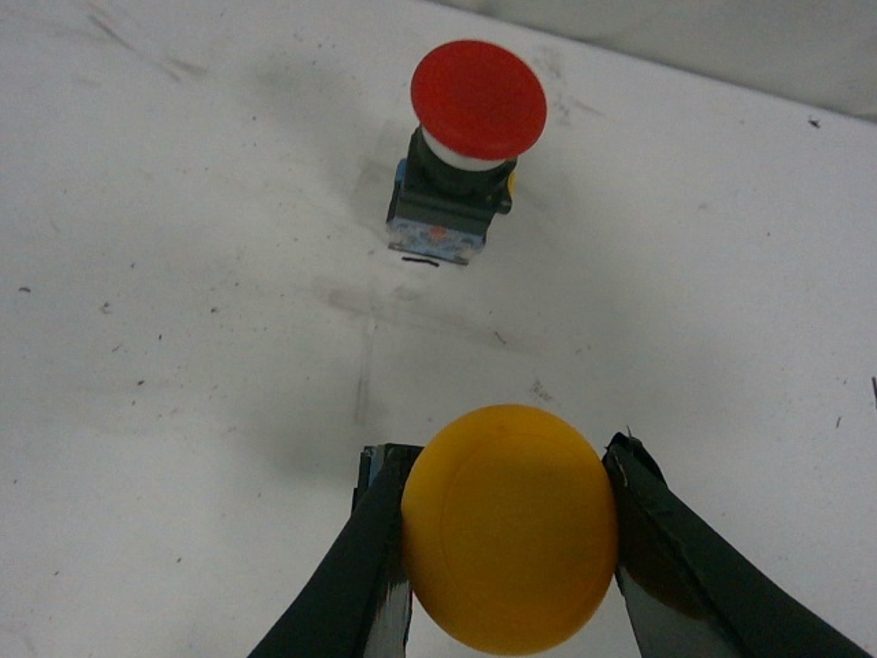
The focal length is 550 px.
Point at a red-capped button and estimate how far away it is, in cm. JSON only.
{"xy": [476, 96], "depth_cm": 15.0}
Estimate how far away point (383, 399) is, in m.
0.20
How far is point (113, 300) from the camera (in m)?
0.19
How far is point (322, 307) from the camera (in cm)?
20.0
